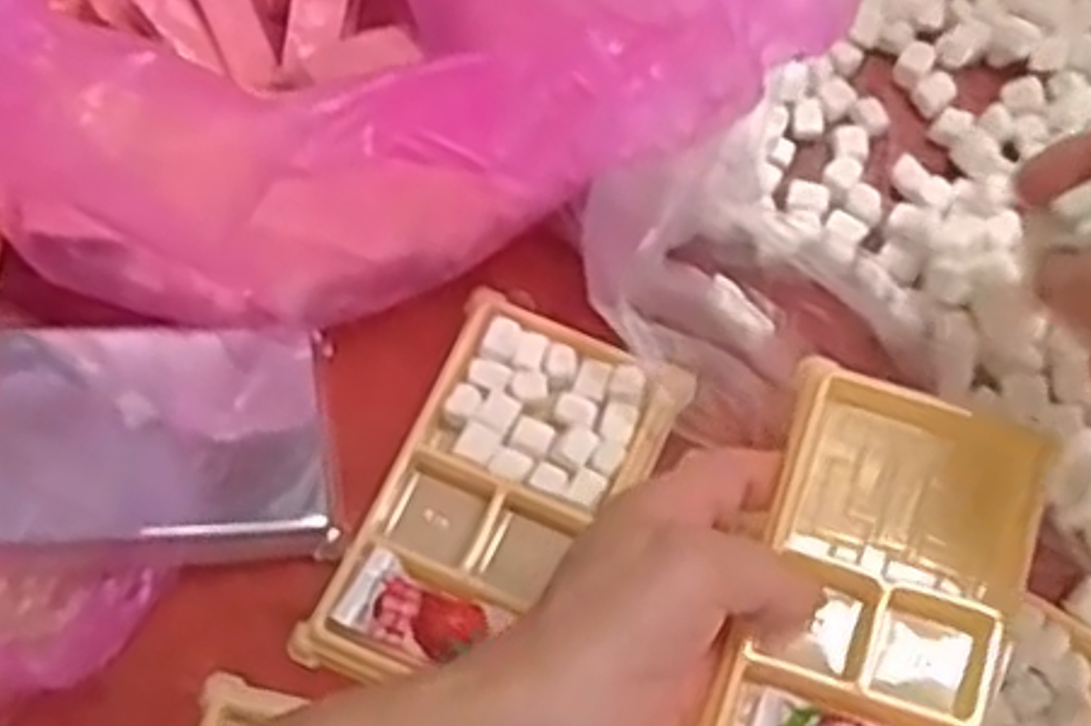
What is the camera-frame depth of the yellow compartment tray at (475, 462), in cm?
43.5
